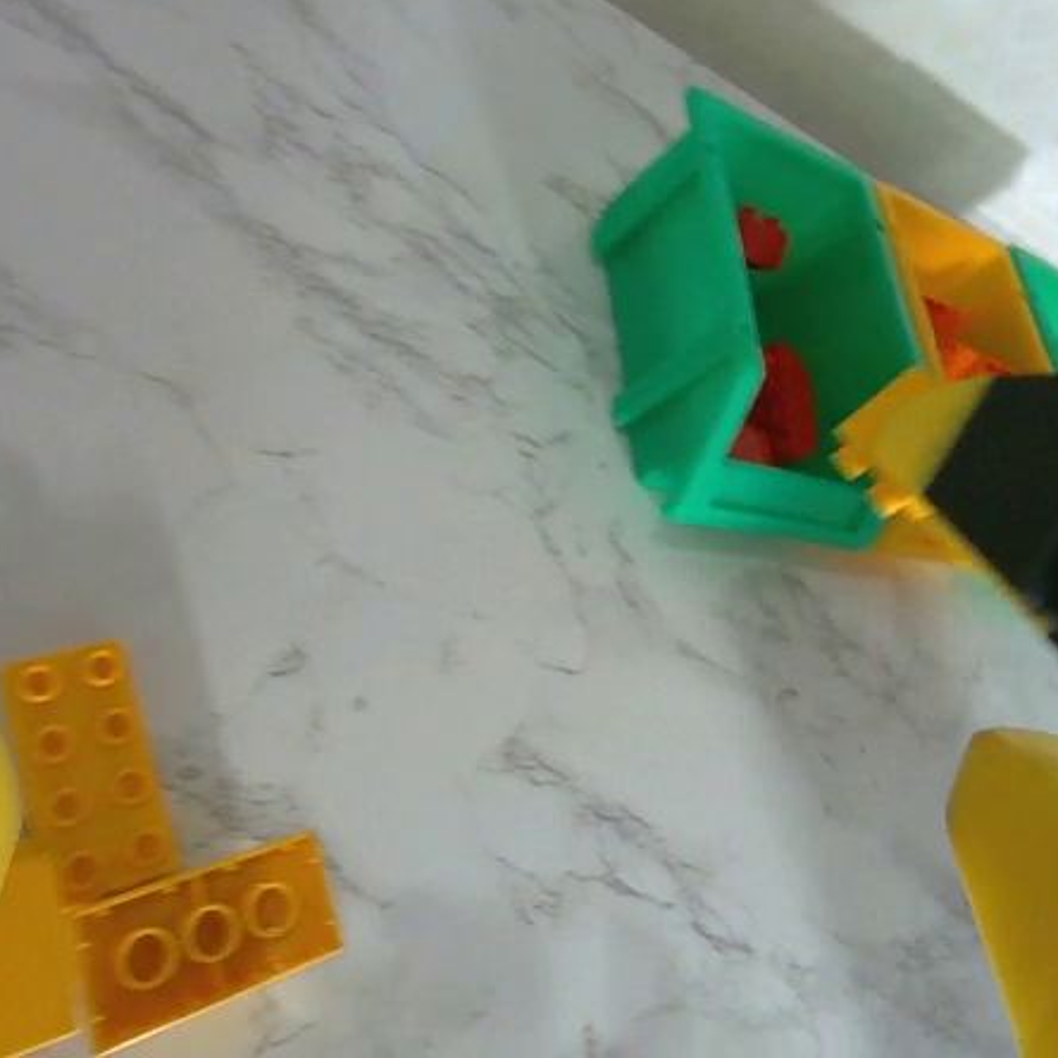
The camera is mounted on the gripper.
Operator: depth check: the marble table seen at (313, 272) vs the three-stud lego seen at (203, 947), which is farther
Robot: The marble table is more distant.
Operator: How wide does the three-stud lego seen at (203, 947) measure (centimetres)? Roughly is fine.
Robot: Probably around 3 centimetres.
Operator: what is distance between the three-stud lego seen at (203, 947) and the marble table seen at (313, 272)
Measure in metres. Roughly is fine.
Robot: About 0.23 metres.
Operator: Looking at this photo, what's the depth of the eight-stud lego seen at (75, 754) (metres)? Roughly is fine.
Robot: It's about 0.24 metres away.
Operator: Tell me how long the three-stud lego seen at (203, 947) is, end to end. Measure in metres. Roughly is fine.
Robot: That's around 0.06 metres.
